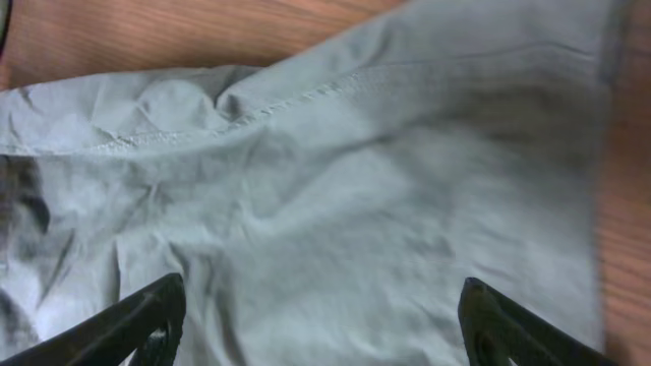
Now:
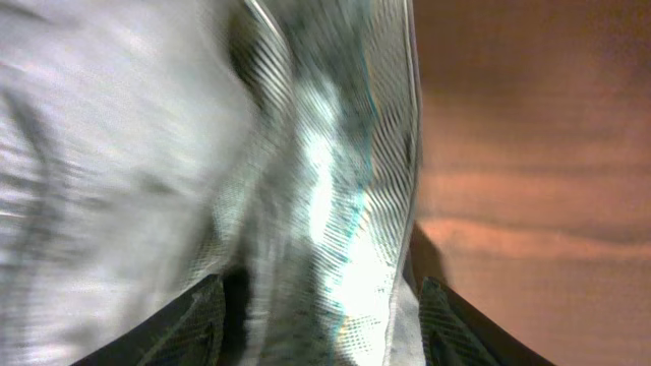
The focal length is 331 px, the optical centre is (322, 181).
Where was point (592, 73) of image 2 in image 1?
out of view
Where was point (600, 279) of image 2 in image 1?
out of view
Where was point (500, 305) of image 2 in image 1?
out of view
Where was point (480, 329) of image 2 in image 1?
on the gripper
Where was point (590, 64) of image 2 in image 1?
out of view
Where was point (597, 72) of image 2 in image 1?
out of view
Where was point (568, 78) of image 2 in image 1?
out of view
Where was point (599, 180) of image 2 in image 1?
out of view
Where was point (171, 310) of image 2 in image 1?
on the gripper
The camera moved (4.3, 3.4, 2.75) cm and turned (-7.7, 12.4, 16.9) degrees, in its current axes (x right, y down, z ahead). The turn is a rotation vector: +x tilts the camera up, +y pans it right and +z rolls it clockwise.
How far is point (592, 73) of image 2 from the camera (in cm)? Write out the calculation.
Same point in image 1: out of view, so can't triangulate
Depth ≈ 15.4 cm
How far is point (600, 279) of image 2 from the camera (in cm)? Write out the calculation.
Same point in image 1: out of view, so can't triangulate
Depth ≈ 17.3 cm
